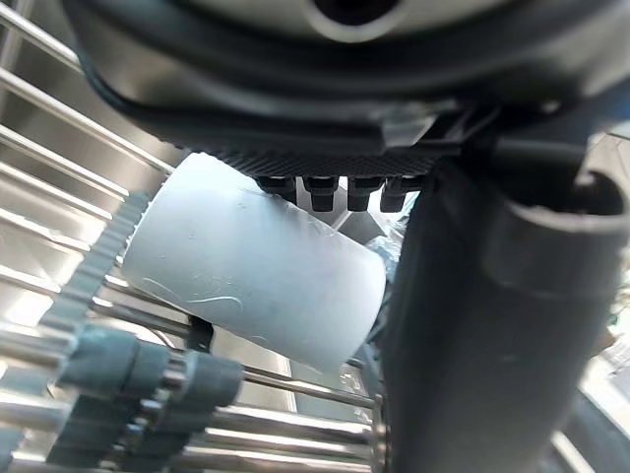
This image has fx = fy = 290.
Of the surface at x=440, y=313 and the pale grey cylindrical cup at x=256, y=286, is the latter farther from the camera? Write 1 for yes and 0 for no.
1
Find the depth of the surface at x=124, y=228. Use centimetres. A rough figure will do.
About 12 centimetres.
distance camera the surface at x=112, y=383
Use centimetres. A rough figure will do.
It's roughly 7 centimetres from the lens.
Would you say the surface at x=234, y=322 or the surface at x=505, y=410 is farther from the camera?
It would be the surface at x=234, y=322.
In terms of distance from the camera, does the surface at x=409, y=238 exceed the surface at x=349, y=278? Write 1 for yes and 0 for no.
0
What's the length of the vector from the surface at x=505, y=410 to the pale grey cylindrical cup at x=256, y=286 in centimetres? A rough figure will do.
They're about 9 centimetres apart.
